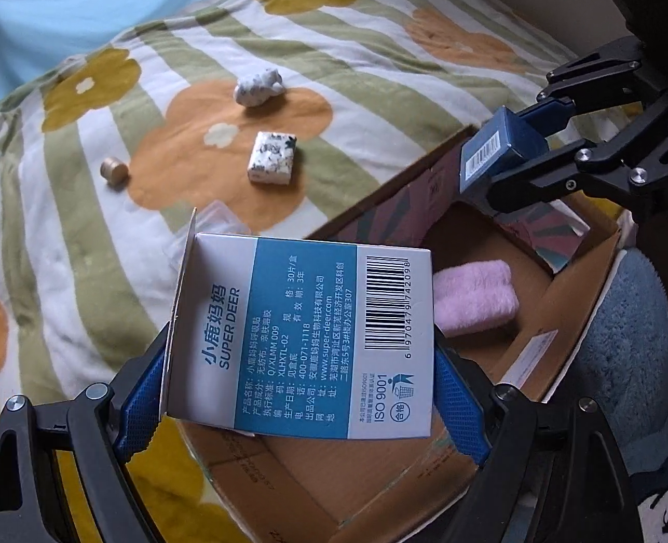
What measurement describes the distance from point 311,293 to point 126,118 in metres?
0.53

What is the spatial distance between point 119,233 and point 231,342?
32.3 centimetres

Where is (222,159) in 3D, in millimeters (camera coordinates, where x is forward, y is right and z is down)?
(361, -136, -138)

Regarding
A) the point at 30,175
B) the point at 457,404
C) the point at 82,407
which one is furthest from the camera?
the point at 30,175

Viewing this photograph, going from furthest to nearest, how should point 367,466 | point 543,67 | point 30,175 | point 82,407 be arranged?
point 543,67 > point 30,175 > point 367,466 > point 82,407

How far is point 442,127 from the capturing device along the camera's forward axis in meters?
0.35

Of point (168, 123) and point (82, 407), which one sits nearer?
point (82, 407)

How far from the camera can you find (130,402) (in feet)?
0.22

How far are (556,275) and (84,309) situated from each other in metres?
0.51

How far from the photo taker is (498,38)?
0.50m

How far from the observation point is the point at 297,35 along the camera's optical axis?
0.49m

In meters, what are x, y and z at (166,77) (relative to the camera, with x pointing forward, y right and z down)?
(0.464, -0.309, -0.369)

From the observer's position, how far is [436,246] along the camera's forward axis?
30.3 centimetres

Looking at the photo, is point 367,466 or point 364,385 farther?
point 367,466

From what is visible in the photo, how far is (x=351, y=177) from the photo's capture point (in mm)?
341

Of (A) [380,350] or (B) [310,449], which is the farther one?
(B) [310,449]

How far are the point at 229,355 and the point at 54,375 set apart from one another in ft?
1.08

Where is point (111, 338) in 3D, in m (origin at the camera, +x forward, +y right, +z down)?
(0.262, -0.222, 0.072)

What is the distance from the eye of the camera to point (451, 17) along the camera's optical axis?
514 mm

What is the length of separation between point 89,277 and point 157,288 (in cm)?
10.8

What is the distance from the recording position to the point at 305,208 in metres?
0.33

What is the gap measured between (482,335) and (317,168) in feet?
0.81

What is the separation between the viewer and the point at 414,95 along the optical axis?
376 mm
